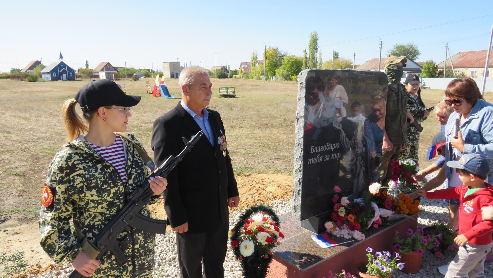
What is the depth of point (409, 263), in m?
3.615
